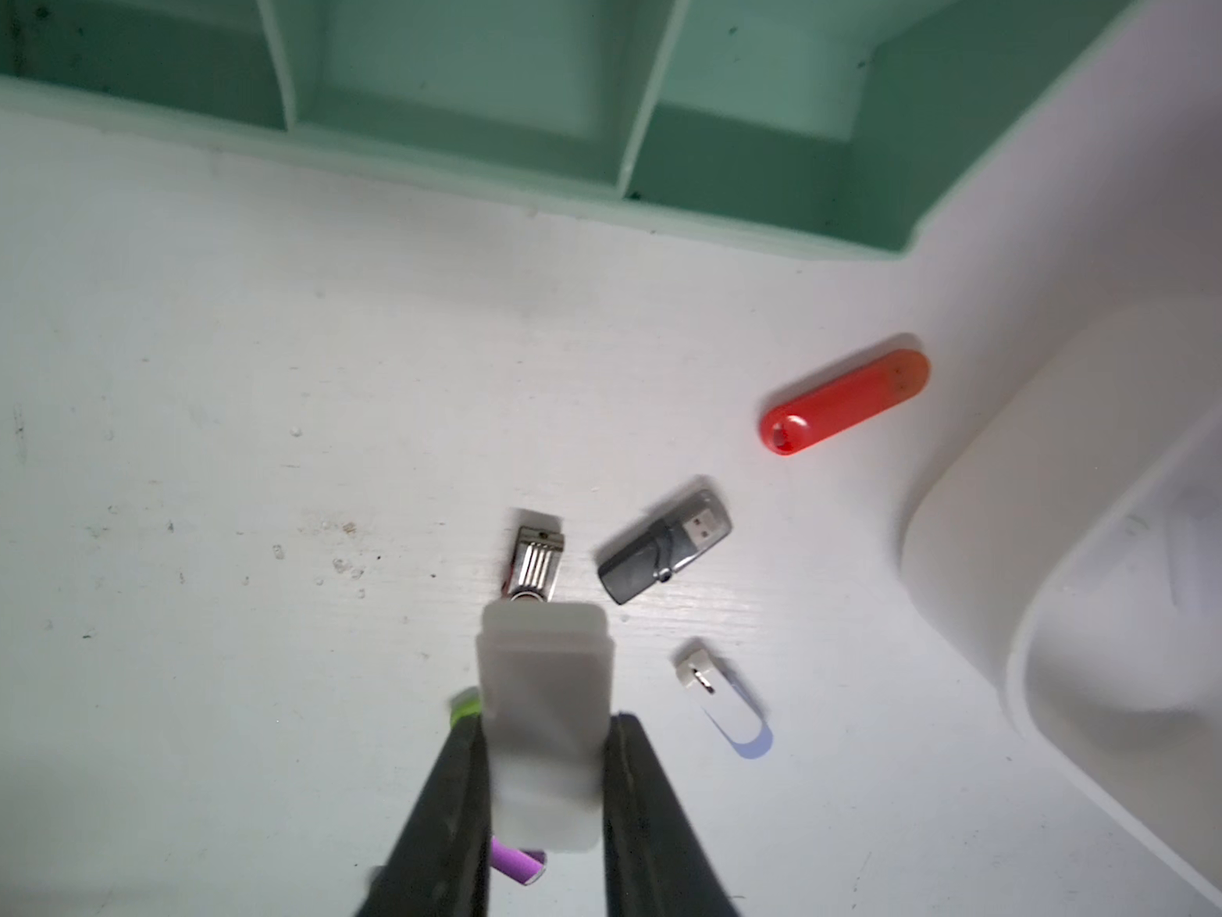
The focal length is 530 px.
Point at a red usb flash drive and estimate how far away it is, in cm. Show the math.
Location: (888, 381)
Endpoints: (762, 441), (929, 362)
Size in the image = sqrt((929 - 762)**2 + (441 - 362)**2) = 185 px
True size ~ 6.6 cm
Depth = focal length * true size / size in the image = 530 * 6.6 / 185 = 18.9 cm
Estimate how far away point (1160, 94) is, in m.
0.180
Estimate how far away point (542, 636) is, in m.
0.083
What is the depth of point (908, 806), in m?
0.266
